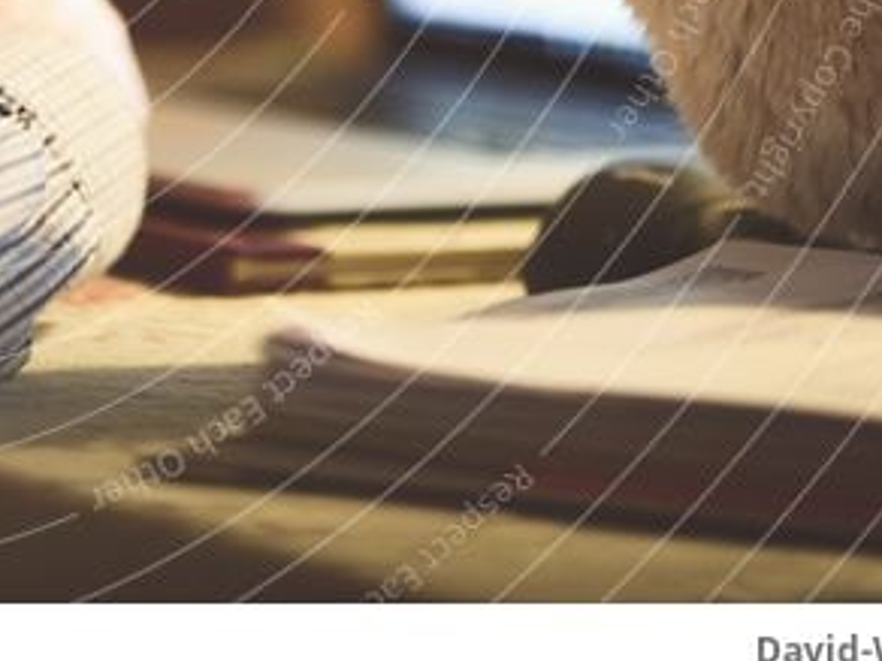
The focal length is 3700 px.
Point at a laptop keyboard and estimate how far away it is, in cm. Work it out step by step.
Position in the image: (490, 110)
Opposite edges: (273, 95), (681, 128)
Apparent size = √((681 - 273)² + (128 - 95)²) = 409 px
Actual size ≈ 13.0 cm
Depth = focal length × actual size / apparent size = 3700 × 13.0 / 409 = 117.6 cm
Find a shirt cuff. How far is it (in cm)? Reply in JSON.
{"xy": [61, 113], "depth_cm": 102.8}
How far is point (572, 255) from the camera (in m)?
1.11
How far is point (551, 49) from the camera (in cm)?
118.8
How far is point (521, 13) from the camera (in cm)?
119.0
